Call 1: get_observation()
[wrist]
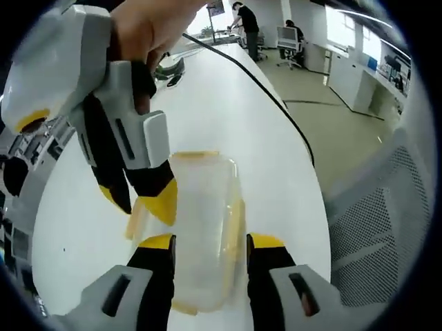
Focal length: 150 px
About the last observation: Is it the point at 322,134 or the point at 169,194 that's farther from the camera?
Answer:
the point at 322,134
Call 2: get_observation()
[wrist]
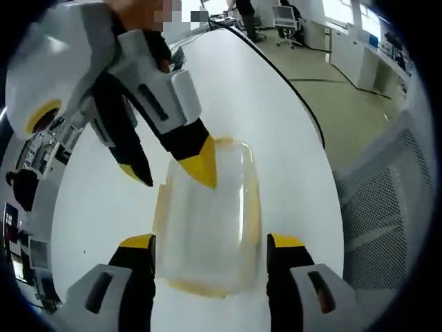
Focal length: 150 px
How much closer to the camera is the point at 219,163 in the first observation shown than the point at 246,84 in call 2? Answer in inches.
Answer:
3.7 inches
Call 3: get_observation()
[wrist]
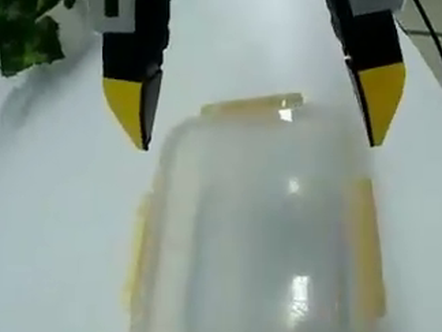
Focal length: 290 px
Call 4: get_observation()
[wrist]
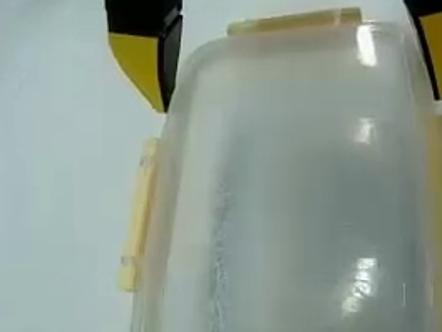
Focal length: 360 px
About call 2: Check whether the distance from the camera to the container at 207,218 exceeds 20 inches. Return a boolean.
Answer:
false
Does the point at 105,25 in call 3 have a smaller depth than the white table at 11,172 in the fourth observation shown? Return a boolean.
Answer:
true
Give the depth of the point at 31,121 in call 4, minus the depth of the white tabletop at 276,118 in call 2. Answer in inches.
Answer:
2.9 inches
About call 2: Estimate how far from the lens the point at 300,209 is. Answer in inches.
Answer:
7.1 inches
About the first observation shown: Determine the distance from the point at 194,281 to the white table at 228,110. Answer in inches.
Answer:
14.1 inches
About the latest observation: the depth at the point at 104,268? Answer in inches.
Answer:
8.5 inches
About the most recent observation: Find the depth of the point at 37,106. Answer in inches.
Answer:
13.7 inches
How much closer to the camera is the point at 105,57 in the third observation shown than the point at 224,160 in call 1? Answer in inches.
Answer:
5.5 inches
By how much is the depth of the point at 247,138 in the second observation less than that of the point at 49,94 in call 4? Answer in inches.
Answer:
3.3 inches
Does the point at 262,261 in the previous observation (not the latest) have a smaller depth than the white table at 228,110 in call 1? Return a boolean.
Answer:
true
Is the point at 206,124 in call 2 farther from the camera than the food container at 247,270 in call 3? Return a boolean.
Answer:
true
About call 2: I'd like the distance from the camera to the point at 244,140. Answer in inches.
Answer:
10.3 inches
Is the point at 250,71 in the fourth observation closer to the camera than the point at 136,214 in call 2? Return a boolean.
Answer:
true
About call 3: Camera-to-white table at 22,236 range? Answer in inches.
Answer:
11.1 inches
